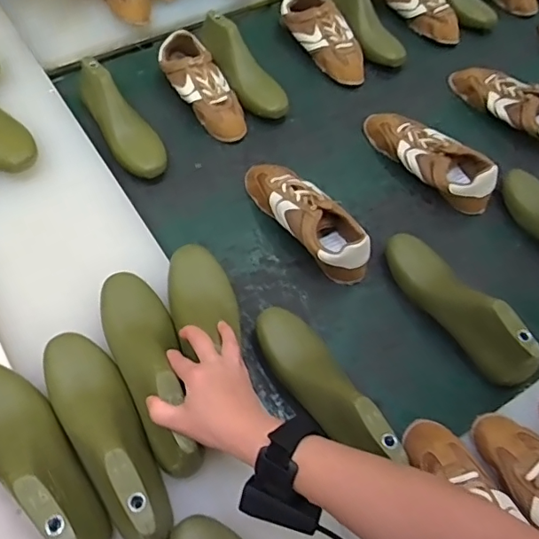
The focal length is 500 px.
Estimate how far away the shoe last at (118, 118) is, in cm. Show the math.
Opposite edges: (81, 62), (165, 171)
Actual span ≈ 22.2 cm
Span in pixels = √((165 - 81)² + (171 - 62)²) = 138 px
Depth = focal length × actual span / span in pixels = 500 × 22.2 / 138 = 80.4 cm
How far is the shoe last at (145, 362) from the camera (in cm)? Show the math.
Opposite edges: (118, 273), (190, 475)
Actual span ≈ 23.7 cm
Span in pixels = √((190 - 118)² + (475 - 273)²) = 214 px
Depth = focal length × actual span / span in pixels = 500 × 23.7 / 214 = 55.4 cm
